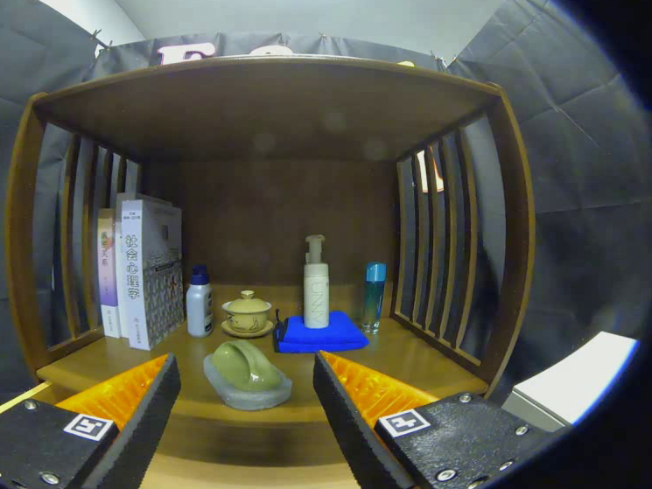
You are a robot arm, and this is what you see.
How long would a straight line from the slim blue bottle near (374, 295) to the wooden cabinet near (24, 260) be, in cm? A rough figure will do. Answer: Around 51 centimeters
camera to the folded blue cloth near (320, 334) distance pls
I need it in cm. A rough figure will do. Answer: Around 43 centimeters
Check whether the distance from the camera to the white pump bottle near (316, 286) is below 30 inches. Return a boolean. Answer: True
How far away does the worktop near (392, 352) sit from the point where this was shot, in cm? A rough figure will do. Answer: Around 40 centimeters
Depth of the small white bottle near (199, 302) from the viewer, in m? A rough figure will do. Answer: Around 0.40 meters
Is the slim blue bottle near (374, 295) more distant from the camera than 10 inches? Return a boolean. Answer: True
